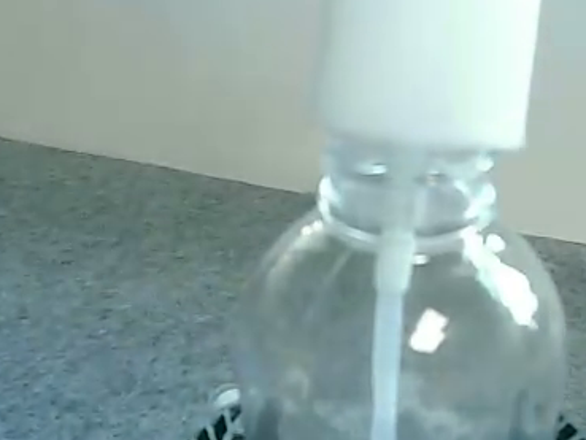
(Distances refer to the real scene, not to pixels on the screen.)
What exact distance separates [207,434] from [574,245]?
39.2 cm

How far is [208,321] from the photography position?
0.395 metres

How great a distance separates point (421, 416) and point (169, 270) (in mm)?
371

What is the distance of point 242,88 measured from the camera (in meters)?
0.542

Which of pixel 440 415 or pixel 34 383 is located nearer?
pixel 440 415

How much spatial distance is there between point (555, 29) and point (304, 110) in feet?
0.594

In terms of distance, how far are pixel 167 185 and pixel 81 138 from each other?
12.6 cm

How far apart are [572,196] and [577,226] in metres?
0.021

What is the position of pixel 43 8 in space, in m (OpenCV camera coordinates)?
(-0.201, -0.170, 0.613)

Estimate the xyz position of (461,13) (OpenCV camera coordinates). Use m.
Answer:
(0.016, -0.019, 0.068)

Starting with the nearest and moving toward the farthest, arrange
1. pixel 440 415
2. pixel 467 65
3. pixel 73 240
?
pixel 467 65 → pixel 440 415 → pixel 73 240

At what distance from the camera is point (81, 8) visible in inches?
23.32

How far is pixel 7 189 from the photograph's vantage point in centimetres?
57.3

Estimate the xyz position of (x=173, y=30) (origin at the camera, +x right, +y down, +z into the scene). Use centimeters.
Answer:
(-8.8, -14.0, 55.4)

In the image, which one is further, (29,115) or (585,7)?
(29,115)

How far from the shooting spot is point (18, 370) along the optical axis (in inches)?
14.32

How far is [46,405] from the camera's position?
338 mm

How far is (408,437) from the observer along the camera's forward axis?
0.090 metres

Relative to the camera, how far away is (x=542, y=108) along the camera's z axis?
1.431 ft

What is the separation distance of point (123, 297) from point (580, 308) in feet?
0.853

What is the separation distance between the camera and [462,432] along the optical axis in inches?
3.53

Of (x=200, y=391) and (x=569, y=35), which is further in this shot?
(x=569, y=35)

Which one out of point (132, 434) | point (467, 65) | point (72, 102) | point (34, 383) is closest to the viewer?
point (467, 65)
